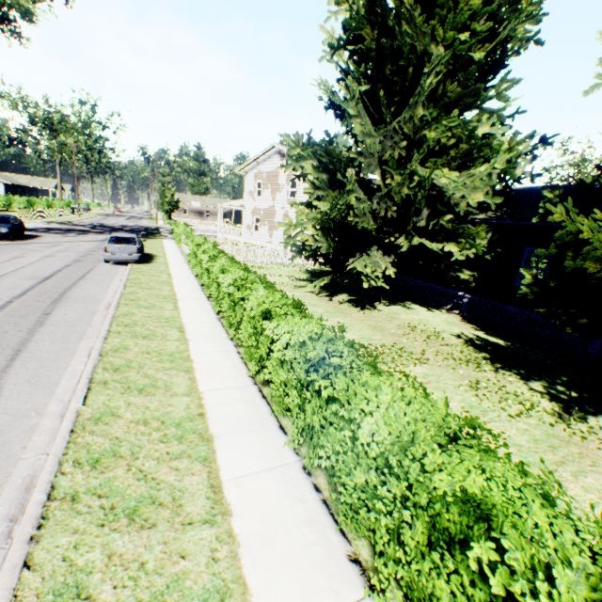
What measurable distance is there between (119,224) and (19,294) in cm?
4231

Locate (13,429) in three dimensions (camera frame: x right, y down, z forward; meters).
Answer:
(-4.41, 1.97, 4.62)

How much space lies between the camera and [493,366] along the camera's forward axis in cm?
891

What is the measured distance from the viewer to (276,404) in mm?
5773

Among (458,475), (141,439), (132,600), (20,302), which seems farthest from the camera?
(20,302)

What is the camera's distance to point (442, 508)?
2393 mm

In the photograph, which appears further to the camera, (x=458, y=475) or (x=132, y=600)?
(x=132, y=600)

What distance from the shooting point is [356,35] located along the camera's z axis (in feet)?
39.9

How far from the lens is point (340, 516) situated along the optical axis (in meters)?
3.52

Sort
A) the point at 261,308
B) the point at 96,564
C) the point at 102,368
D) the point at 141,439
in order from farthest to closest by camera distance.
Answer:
the point at 102,368, the point at 261,308, the point at 141,439, the point at 96,564

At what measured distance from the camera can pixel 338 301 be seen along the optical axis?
47.6ft

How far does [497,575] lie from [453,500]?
1.91 feet

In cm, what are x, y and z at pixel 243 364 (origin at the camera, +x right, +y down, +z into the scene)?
(-139, 152, 721)

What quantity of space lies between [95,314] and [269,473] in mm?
8314

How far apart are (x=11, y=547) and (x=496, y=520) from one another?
4.42m

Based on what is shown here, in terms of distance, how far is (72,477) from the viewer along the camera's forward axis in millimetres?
3818

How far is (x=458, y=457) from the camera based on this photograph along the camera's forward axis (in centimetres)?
244

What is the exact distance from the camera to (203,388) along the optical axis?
604 centimetres

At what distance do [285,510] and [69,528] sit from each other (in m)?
2.35

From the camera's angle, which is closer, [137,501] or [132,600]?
[132,600]

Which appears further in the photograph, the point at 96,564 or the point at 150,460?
the point at 150,460

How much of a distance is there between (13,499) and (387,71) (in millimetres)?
15886

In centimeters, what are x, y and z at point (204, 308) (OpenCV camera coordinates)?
(-351, 29, 1095)
